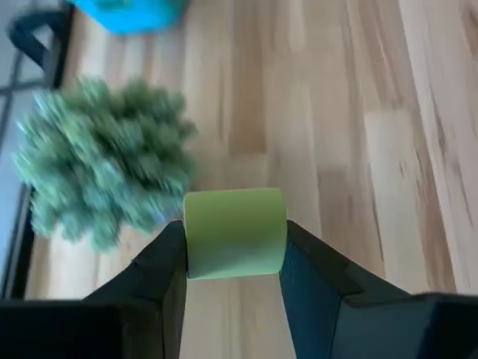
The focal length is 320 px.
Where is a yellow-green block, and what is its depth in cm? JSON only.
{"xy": [235, 220], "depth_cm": 9.3}
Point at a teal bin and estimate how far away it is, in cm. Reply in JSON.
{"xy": [128, 16], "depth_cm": 38.5}
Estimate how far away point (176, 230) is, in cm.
9.7
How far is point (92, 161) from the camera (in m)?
0.214
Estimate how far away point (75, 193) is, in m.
0.224
